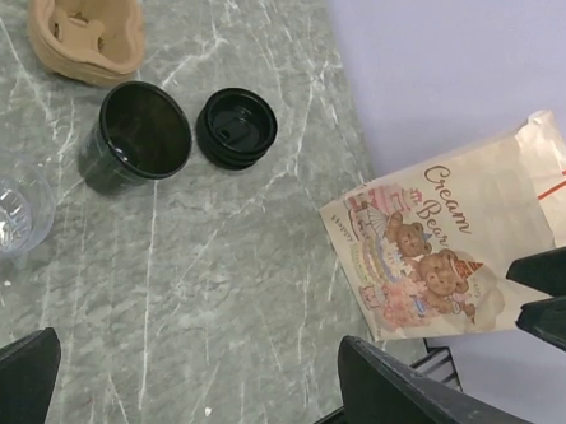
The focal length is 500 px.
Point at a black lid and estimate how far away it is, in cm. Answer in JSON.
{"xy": [236, 127], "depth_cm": 59.8}
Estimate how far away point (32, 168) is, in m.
0.475
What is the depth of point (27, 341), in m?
0.131
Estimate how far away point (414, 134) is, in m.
0.778
